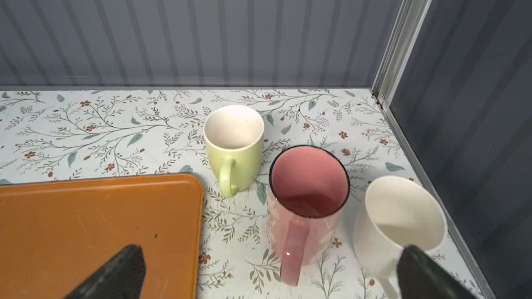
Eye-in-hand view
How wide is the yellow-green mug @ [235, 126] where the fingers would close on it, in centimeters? 7.1 centimeters
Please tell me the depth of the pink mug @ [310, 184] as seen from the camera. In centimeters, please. 34.9 centimeters
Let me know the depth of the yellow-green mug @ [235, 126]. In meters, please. 0.393 meters
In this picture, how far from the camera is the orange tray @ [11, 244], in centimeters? 32.1 centimeters
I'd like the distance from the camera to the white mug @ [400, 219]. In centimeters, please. 33.0 centimeters
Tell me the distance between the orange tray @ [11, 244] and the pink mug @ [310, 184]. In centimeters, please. 38.0 centimeters
